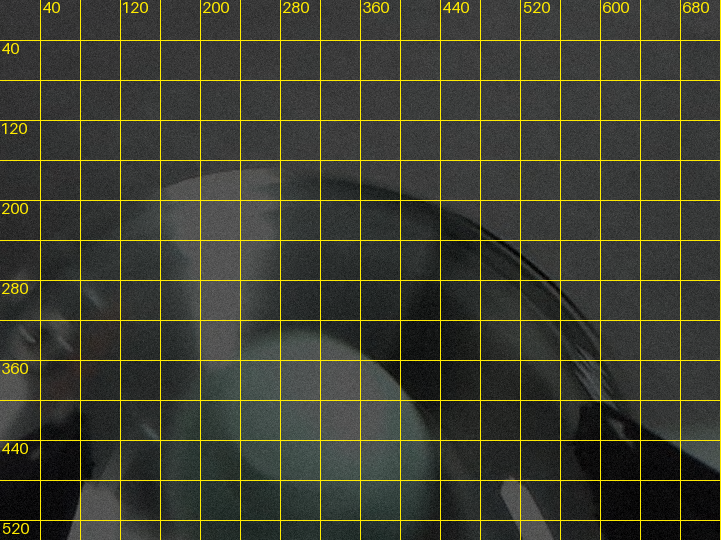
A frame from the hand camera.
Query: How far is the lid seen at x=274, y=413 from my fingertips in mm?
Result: 11
